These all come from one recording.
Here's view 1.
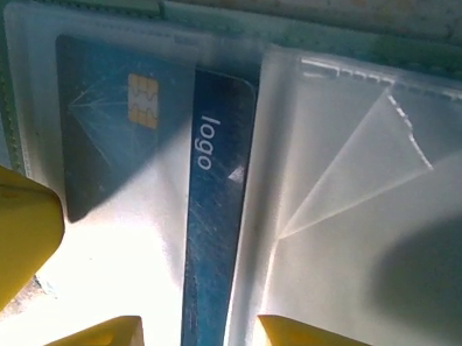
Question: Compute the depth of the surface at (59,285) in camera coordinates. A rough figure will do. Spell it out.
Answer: sixteen centimetres

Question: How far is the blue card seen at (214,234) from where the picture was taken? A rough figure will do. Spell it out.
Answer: eleven centimetres

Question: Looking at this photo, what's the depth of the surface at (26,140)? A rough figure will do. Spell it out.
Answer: thirteen centimetres

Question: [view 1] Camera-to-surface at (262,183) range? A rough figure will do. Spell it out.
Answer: nine centimetres

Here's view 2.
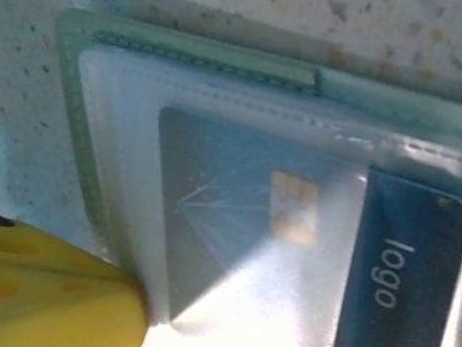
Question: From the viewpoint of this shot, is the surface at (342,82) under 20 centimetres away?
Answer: yes

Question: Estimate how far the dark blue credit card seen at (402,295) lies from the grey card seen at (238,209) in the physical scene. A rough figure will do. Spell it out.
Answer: three centimetres

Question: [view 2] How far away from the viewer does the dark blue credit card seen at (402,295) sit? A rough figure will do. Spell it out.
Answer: eight centimetres

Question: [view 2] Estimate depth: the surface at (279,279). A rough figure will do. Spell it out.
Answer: nine centimetres

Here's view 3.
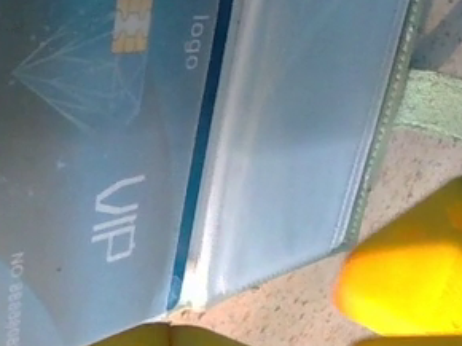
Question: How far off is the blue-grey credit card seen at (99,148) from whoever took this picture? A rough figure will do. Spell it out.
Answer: twelve centimetres

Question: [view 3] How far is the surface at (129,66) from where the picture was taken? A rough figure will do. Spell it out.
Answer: twelve centimetres

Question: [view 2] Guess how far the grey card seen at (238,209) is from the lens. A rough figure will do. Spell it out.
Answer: ten centimetres

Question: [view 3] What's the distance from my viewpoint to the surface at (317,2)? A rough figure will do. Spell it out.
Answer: fifteen centimetres

